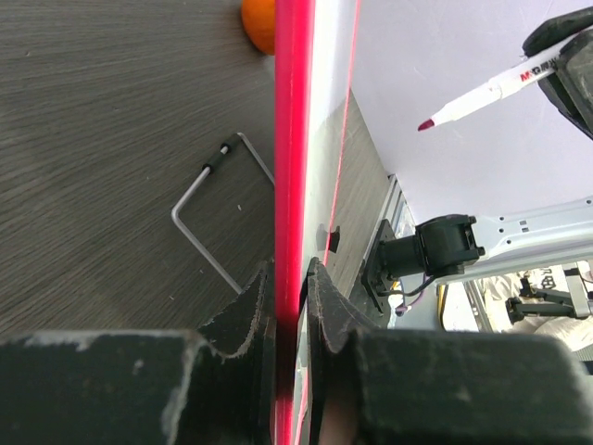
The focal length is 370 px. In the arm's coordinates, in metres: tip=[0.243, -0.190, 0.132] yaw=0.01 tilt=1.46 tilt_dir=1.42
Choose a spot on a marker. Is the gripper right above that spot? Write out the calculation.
Marker: at (538, 67)
Where the gripper would land: (121, 315)
Gap right in the picture ≈ 0.025 m
Gap up in the picture ≈ 0.069 m
Picture right, in the arm's axes = (cos(yaw), sin(yaw)) = (cos(0.01), sin(0.01)) = (1.000, 0.010)
Picture up, in the arm's axes = (-sin(yaw), cos(yaw)) = (-0.010, 1.000)
Move = gap right × picture right + gap up × picture up = 0.025 × (1.000, 0.010) + 0.069 × (-0.010, 1.000) = (0.024, 0.069) m
New position = tip + move = (0.243, -0.190) + (0.024, 0.069) = (0.267, -0.121) m
Length of the move = √(0.024² + 0.069²) = 0.073 m
Lined up (within 0.02 m)? 0.073 ≥ 0.02, so no
